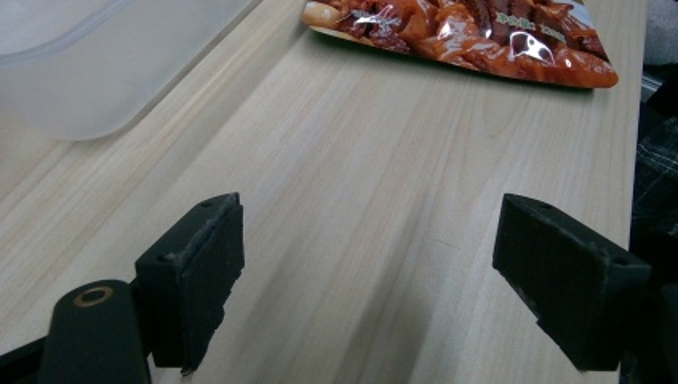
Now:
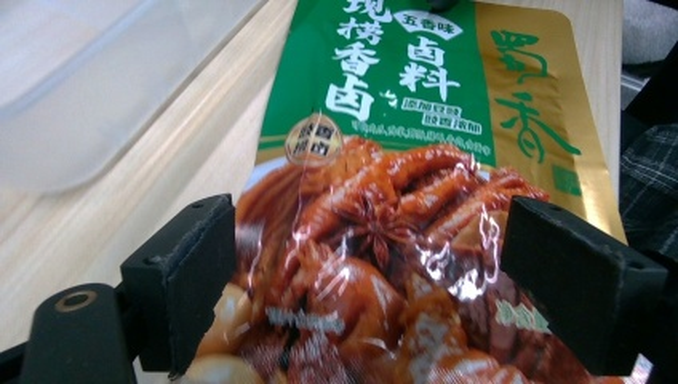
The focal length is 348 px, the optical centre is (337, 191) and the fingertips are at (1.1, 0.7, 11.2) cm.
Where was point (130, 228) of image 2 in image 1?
[154, 179]
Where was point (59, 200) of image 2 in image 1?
[89, 149]
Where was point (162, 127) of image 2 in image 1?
[186, 87]
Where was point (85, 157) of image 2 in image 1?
[114, 108]
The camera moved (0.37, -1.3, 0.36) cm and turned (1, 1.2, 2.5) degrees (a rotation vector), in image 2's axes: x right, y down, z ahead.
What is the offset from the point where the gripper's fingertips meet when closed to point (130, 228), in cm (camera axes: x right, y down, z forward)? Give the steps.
In image 1: (154, 179)
Lens distortion: small
With the camera's turn undone = (154, 179) rotated by (-1, -1.2, -2.5) degrees = (144, 193)
Parallax in y = 193 − 228 = -35 px
Pixels from centre = 193 − 191 = 2 px
Depth = (focal length × move down − pixels from centre × move ahead) ÷ parallax = (348 × (-1.3) − 2 × 0.36) ÷ (-35) = (-452.4 − 0.72) ÷ (-35) = -453.12 ÷ (-35) = 12.9 cm
Right of the camera = (x − centre x) × depth ÷ focal length = (130 − 337) × 12.9 ÷ 348 = -7.7 cm
Down from the camera = (y − centre y) × depth ÷ focal length = (228 − 191) × 12.9 ÷ 348 = 1.4 cm
Offset = (right, down, depth) − fingertips = (-7.7, 1.4, 12.9) − (1.1, 0.7, 11.2) = (-8.8, 0.7, 1.7) cm
Between the fingers? no
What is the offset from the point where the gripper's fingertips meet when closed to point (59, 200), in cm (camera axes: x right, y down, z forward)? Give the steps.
In image 1: (89, 149)
Lens distortion: small
With the camera's turn undone = (89, 149) rotated by (-1, -1.2, -2.5) degrees = (77, 166)
Parallax in y = 166 − 200 = -34 px
Pixels from centre = 166 − 191 = -25 px
Depth = (focal length × move down − pixels from centre × move ahead) ÷ parallax = (348 × (-1.3) − (-25) × 0.36) ÷ (-34) = (-452.4 − (-9)) ÷ (-34) = -443.4 ÷ (-34) = 13.0 cm
Right of the camera = (x − centre x) × depth ÷ focal length = (59 − 337) × 13.0 ÷ 348 = -10.4 cm
Down from the camera = (y − centre y) × depth ÷ focal length = (200 − 191) × 13.0 ÷ 348 = 0.3 cm
Offset = (right, down, depth) − fingertips = (-10.4, 0.3, 13.0) − (1.1, 0.7, 11.2) = (-11.5, -0.4, 1.8) cm
Between the fingers? no
